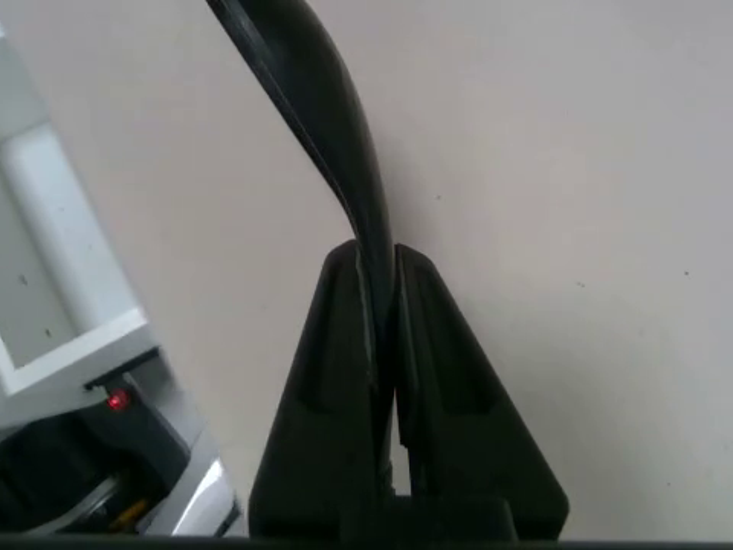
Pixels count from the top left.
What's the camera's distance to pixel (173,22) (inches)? 5.6 inches
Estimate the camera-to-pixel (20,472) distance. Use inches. 27.5 inches
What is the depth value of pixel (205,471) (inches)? 28.2 inches
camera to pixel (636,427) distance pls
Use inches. 5.7 inches
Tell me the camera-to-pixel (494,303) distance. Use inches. 5.7 inches
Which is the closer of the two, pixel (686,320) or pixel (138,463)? pixel (686,320)
